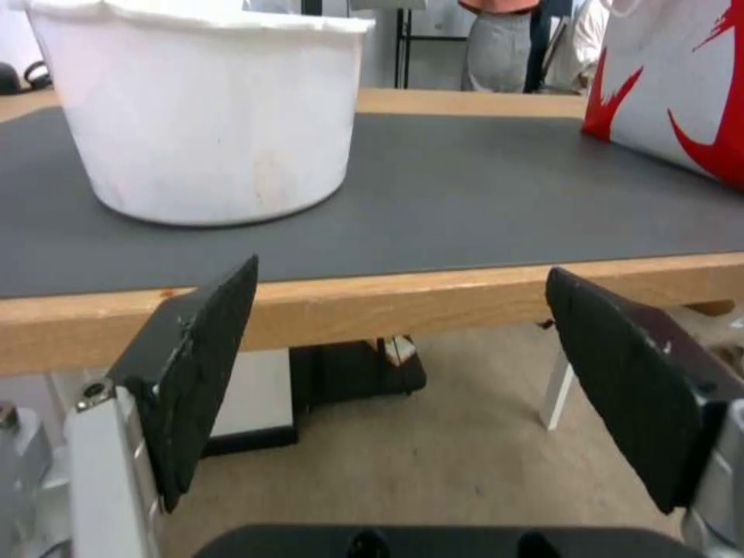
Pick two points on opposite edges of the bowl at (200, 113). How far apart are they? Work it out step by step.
Real span: about 18.8 cm
Edge pixels: (63, 113), (354, 113)
Span in the image = 354 - 63 = 291 px
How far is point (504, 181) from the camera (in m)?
0.362
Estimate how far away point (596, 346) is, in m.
0.100
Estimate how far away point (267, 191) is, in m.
0.249
